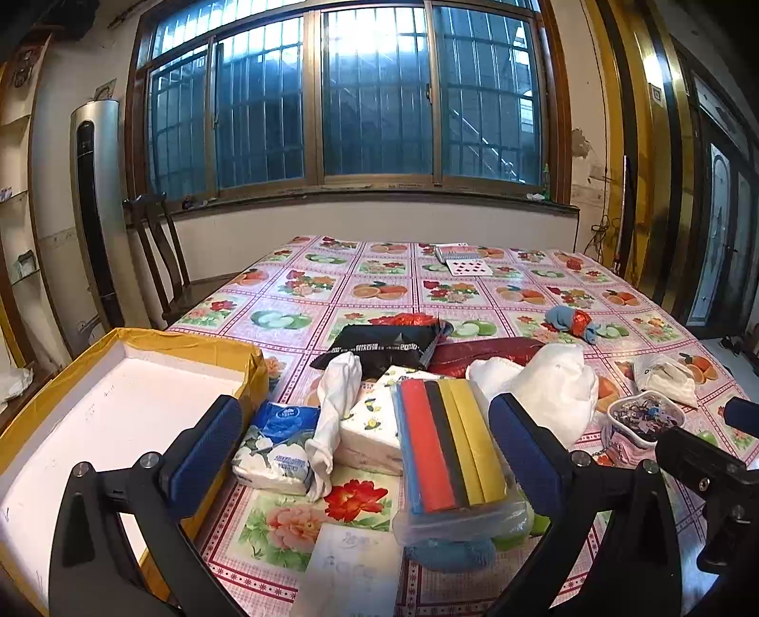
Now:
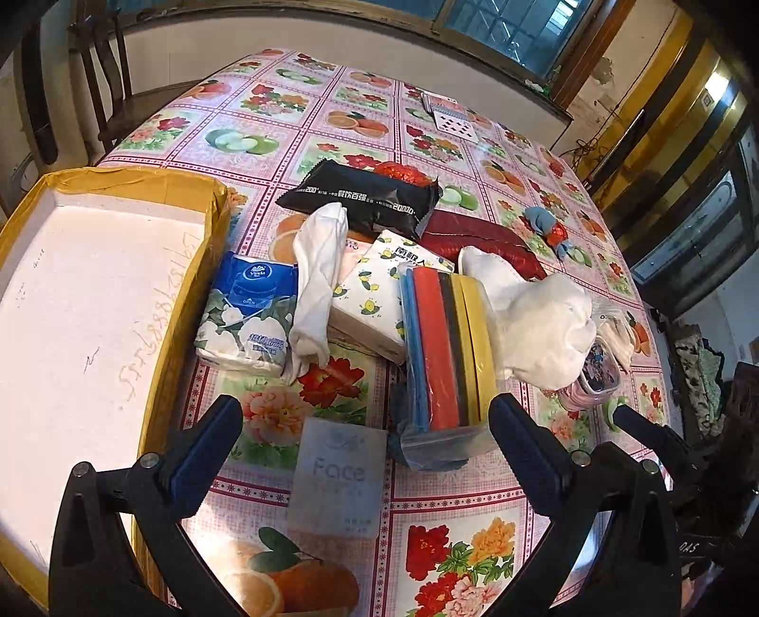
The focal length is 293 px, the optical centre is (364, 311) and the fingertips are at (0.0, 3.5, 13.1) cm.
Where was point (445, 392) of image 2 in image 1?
[437, 475]
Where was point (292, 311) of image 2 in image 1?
[312, 437]
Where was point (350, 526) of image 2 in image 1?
out of view
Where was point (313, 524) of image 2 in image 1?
[317, 613]
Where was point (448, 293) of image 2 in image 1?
[434, 394]
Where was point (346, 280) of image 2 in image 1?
[353, 408]
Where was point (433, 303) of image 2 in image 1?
[419, 404]
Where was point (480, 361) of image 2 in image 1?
[476, 445]
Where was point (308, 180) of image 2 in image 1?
[333, 343]
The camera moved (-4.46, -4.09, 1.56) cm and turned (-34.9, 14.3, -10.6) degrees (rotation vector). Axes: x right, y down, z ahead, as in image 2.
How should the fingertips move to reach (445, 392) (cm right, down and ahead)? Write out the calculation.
In image 1: (437, 475)
Lens distortion: too large to triangulate
Depth ≈ 12.7 cm
Right of the camera ≈ 3.7 cm
Down from the camera ≈ 3.7 cm
Offset = (right, down, depth) - fingertips = (3.7, 3.7, 12.7) - (0.0, 3.5, 13.1) = (3.7, 0.2, -0.4) cm
Is that point where the fingertips would close? maybe
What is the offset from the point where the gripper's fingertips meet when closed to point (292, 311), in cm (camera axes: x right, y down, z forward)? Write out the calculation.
In image 1: (312, 437)
Lens distortion: too large to triangulate
Depth ≈ 17.1 cm
Right of the camera = (x - centre x) * depth / focal length = (292 - 364) * 17.1 / 293 = -4.2 cm
Down from the camera = (y - centre y) * depth / focal length = (311 - 311) * 17.1 / 293 = 0.0 cm
Offset = (right, down, depth) - fingertips = (-4.2, 0.0, 17.1) - (0.0, 3.5, 13.1) = (-4.2, -3.5, 4.0) cm
Is that point where the fingertips would close? no
